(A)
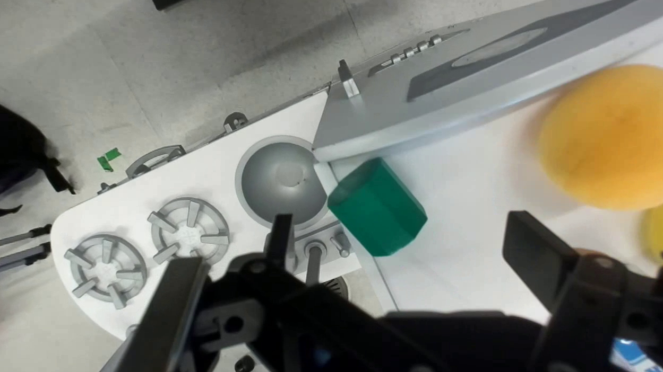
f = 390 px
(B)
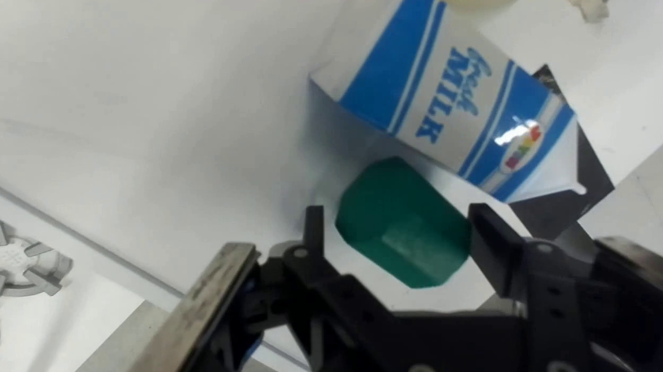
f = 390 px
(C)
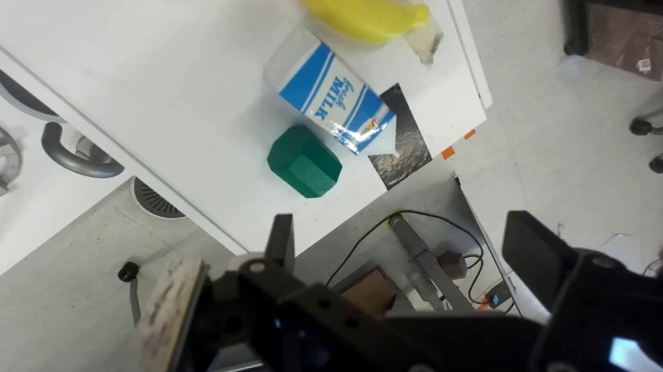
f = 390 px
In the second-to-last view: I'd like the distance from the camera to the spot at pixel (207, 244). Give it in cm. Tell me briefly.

About 16.5 cm.

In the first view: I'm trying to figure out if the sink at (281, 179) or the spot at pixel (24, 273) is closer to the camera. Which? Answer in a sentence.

The sink at (281, 179) is in front.

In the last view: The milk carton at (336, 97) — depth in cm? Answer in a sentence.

It's about 23.1 cm away.

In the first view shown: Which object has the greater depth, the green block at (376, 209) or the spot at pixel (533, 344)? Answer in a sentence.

The green block at (376, 209) is deeper.

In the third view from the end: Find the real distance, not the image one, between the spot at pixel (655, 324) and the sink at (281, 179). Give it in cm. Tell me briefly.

57.2 cm or so.

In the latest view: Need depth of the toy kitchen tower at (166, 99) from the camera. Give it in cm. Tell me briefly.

Approximately 24.8 cm.

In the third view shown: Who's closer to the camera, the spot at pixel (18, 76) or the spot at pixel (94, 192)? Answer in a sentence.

It looks like the spot at pixel (18, 76) is nearer.

